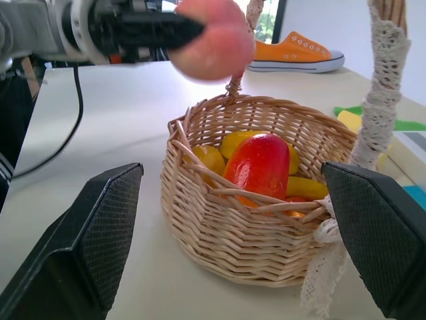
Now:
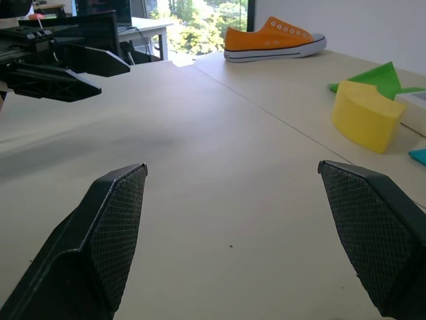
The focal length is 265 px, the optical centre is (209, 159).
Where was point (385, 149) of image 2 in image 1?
hidden
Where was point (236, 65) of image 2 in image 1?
[255, 73]
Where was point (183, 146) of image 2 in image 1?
hidden
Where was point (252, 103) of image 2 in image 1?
hidden
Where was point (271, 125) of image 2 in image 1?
hidden
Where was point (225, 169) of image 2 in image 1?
hidden
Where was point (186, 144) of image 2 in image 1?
hidden
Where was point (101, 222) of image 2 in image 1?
on the gripper
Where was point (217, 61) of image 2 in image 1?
hidden
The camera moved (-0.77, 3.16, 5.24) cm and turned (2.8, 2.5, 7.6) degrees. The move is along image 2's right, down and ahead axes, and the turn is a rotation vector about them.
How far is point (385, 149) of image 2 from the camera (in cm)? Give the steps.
Match in image 1: hidden, so can't triangulate
Estimated depth ≈ 31.0 cm
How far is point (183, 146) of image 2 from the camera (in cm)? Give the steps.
Match in image 1: hidden, so can't triangulate
Estimated depth ≈ 32.5 cm
